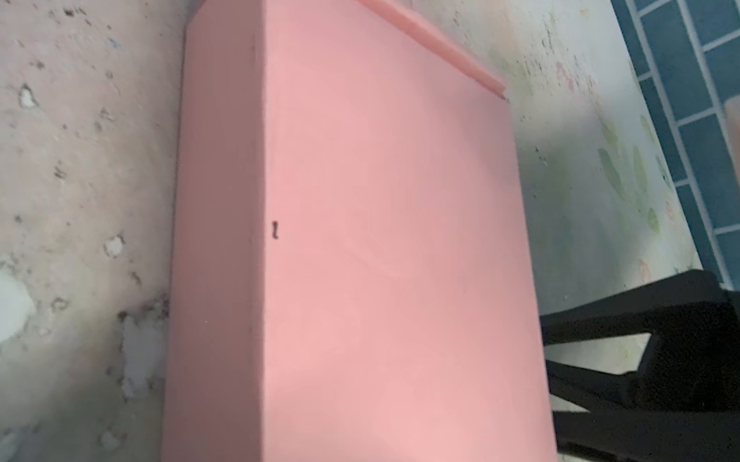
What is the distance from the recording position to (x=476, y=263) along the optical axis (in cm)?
13.7

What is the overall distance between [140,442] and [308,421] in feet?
0.14

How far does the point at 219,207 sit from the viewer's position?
0.10 metres

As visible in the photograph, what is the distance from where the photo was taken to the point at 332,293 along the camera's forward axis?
0.10 m

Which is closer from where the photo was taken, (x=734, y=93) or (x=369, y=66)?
(x=369, y=66)

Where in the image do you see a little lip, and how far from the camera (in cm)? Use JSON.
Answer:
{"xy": [377, 8], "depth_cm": 13.3}

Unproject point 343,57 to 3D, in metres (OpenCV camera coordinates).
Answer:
(-0.008, -0.039, 0.119)

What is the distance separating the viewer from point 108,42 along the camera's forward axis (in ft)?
0.39

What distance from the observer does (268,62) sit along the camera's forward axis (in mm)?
101

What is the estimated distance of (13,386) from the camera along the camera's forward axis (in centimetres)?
8.3

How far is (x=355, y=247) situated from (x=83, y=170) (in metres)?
0.07

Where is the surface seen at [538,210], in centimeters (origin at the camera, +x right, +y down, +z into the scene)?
(9.5, -0.9, 29.2)

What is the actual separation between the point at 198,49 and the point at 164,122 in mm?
21

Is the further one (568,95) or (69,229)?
(568,95)

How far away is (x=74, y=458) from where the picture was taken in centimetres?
8.8

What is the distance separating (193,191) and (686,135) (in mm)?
658

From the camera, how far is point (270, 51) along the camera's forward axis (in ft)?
0.34

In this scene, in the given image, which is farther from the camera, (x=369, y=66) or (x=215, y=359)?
(x=369, y=66)
